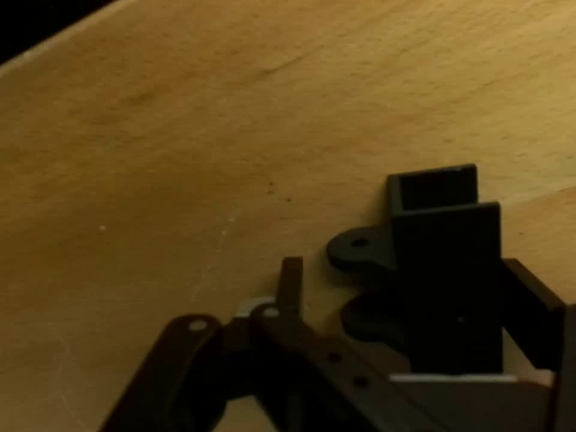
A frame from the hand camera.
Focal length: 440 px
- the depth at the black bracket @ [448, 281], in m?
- 0.135 m.
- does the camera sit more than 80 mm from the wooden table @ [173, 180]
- Yes.
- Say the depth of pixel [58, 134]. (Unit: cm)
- 17.4 cm.
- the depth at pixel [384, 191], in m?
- 0.159 m.
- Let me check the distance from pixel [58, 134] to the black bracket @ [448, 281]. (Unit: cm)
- 15.2 cm.
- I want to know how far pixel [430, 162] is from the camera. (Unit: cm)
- 15.1 cm.
